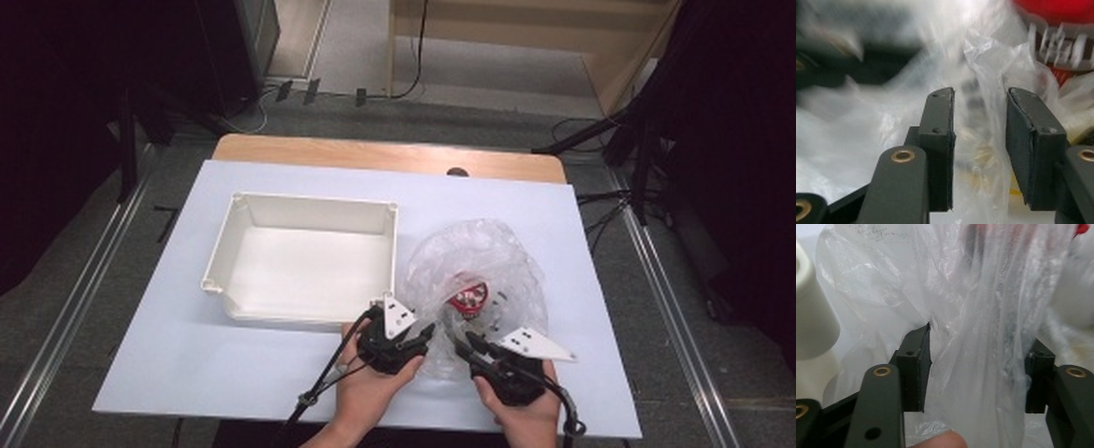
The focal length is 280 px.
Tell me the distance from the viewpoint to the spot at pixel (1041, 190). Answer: Depth: 74 mm.
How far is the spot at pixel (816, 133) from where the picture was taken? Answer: Roughly 186 mm from the viewpoint.
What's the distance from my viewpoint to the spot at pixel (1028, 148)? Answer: It's roughly 75 mm from the lens.
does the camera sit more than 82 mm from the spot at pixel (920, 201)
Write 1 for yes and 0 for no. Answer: 0
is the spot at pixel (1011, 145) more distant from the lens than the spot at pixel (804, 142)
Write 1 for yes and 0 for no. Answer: 0
